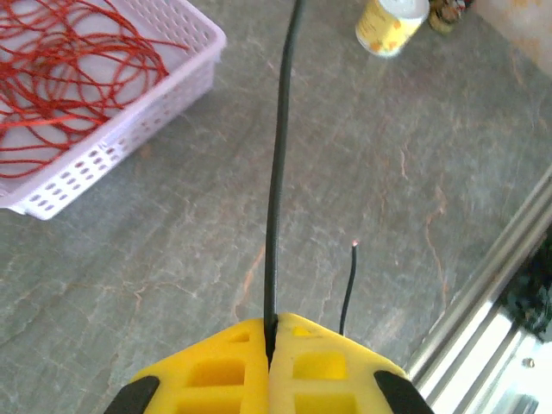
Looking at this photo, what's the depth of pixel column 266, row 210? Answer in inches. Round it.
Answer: 15 in
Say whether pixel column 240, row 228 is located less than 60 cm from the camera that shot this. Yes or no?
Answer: yes
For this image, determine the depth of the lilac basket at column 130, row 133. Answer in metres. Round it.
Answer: 0.33 m
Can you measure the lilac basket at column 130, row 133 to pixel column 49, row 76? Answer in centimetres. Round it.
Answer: 13 cm
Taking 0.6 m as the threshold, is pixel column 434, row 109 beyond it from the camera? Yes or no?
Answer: no
